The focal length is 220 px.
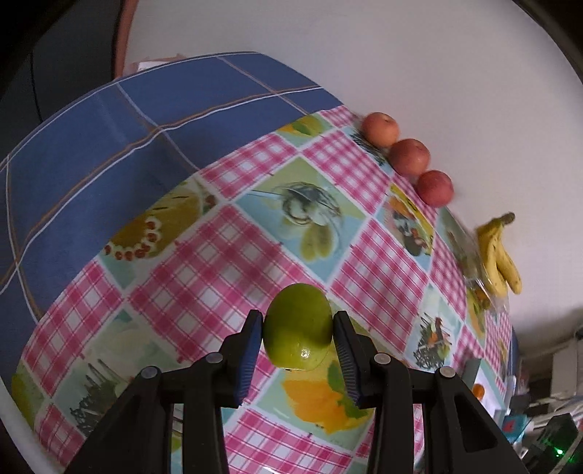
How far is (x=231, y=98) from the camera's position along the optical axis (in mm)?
257

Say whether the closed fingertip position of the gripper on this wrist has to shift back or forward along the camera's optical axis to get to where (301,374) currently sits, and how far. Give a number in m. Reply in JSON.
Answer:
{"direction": "forward", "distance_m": 0.033}

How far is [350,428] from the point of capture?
0.521 ft

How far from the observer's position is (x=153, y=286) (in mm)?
142

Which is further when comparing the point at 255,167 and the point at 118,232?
the point at 255,167

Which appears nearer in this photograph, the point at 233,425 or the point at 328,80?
the point at 233,425

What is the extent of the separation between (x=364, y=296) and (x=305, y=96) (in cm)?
36.4

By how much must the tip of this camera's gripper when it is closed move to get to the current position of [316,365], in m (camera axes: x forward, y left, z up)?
(-0.021, -0.012, -0.023)

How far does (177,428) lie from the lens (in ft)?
0.35

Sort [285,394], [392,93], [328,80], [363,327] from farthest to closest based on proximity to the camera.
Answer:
[328,80]
[392,93]
[363,327]
[285,394]

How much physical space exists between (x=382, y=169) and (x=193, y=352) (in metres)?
0.36

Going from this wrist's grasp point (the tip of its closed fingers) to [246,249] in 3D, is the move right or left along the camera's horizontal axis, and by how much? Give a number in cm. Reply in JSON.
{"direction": "left", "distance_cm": 4.1}

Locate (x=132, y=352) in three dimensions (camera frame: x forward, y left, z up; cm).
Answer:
(11.7, 11.5, -6.8)

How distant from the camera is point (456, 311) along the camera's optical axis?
28.2cm

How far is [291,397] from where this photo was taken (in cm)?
15.3

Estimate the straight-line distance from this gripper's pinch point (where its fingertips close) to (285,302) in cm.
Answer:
2.4

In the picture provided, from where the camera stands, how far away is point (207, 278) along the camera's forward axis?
163 millimetres

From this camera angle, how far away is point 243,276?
176 mm

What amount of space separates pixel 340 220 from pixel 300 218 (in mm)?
51

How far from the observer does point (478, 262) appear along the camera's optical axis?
0.30 metres

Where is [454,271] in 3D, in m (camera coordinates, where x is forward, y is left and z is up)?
(0.322, -0.280, -0.026)

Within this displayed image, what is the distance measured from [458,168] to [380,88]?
0.765 ft

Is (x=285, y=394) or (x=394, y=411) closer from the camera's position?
(x=394, y=411)

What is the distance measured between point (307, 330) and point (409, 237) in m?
0.25

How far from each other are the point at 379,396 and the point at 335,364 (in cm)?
12.9

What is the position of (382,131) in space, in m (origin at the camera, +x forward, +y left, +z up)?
(0.327, -0.152, 0.219)

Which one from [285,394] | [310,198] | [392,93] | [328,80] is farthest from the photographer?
[328,80]
